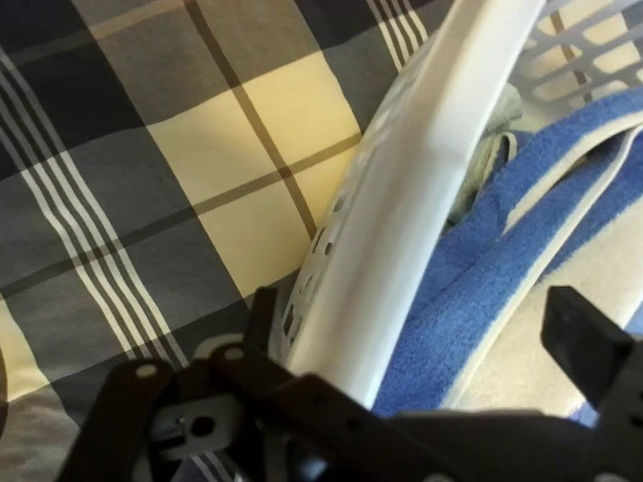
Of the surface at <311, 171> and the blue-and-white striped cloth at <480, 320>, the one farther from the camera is the surface at <311, 171>.
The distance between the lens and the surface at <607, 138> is 12.7 inches.
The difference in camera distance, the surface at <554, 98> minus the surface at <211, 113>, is 2.5 inches.
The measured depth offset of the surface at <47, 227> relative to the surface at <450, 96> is 7.9 inches.
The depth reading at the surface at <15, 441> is 13.9 inches.
